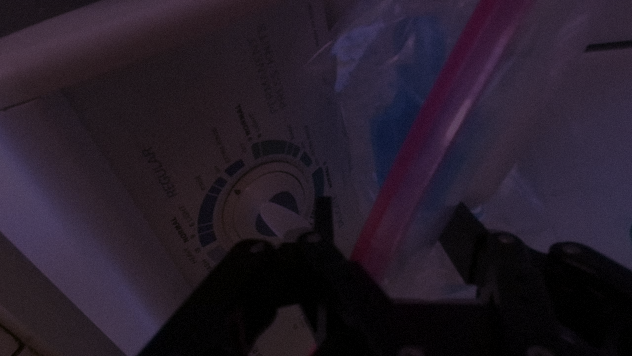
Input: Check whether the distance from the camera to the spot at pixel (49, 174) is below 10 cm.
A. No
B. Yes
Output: A.
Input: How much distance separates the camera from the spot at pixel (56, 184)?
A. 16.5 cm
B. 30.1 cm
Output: A.
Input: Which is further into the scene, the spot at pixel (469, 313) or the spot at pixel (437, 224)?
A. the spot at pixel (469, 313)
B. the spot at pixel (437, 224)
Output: B.
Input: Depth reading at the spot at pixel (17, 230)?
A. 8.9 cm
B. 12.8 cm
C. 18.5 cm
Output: C.
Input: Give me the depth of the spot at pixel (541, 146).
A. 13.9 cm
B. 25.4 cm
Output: B.
